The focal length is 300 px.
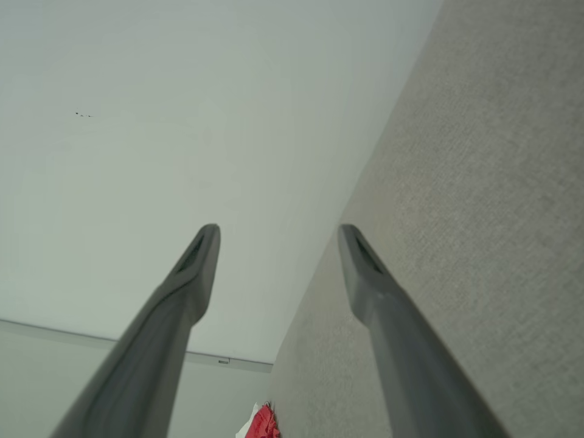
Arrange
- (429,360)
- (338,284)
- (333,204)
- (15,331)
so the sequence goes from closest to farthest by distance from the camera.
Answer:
(429,360) < (338,284) < (333,204) < (15,331)

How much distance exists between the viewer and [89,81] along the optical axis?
51.9cm

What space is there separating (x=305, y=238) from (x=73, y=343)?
0.797m

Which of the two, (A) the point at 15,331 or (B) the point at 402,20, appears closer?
(B) the point at 402,20

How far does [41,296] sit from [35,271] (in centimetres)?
10.8

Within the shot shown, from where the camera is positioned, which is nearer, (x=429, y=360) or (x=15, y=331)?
(x=429, y=360)

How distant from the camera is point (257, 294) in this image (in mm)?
839

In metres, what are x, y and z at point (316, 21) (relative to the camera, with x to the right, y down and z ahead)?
(0.039, -0.317, 0.470)

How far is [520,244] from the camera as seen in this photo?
0.164 meters

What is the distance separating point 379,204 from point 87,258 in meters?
0.783

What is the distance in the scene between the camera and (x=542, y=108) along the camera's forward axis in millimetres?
168

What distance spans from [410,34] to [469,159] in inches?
14.85

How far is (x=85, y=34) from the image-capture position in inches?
18.74

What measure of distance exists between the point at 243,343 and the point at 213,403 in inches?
7.64

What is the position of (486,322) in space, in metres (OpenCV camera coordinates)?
(0.111, 0.059, 0.174)

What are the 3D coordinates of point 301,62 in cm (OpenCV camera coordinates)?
(1.6, -26.7, 50.4)

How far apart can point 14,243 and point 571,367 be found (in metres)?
1.049

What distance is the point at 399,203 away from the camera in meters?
0.290

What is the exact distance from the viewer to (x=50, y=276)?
31.40 inches

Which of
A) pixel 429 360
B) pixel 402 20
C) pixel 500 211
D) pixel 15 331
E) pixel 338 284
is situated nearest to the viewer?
pixel 429 360

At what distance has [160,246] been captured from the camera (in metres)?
0.738

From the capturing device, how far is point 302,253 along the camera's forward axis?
2.460ft

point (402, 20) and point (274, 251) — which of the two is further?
point (274, 251)
